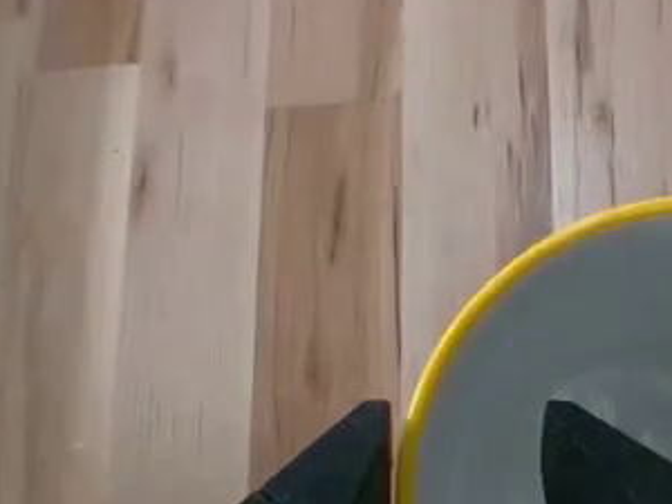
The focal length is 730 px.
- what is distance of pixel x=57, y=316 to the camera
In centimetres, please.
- 23.6 cm
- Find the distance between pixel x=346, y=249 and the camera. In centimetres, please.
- 21.9 cm
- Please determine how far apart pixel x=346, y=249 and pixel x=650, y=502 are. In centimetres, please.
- 15.5 cm
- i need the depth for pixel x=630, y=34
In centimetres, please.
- 21.5 cm
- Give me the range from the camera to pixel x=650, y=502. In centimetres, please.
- 6.8 cm
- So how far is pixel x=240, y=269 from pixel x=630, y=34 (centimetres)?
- 13.7 cm
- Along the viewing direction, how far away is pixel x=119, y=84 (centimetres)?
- 25.3 cm
